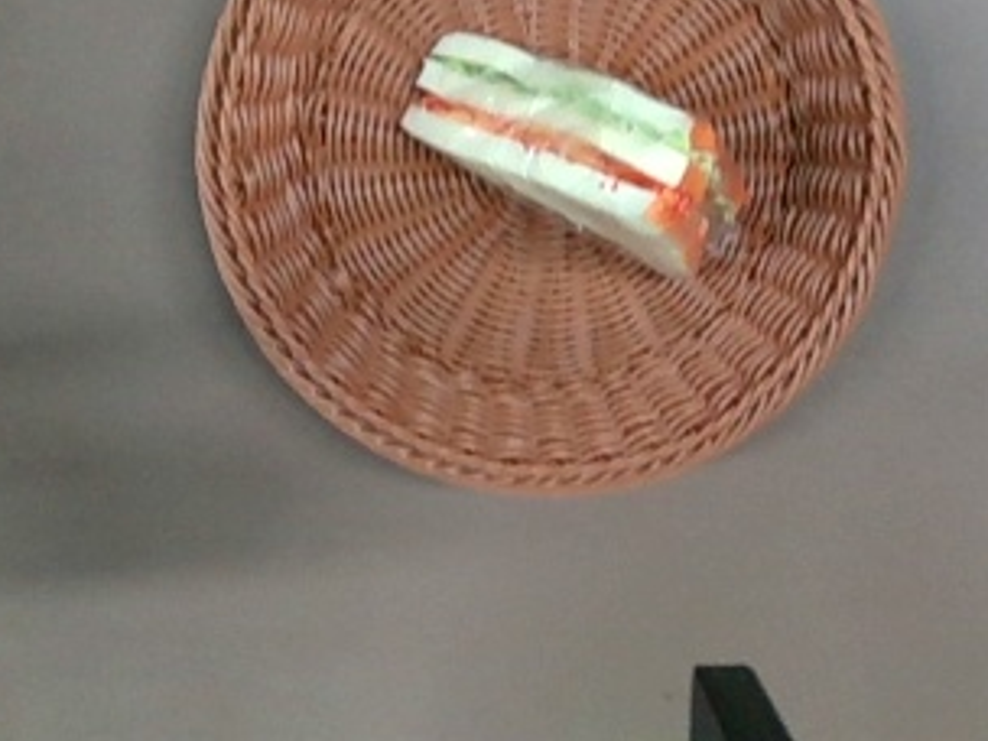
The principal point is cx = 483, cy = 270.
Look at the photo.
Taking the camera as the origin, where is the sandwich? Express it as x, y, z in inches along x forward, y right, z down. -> (18.2, 2.0, -1.5)
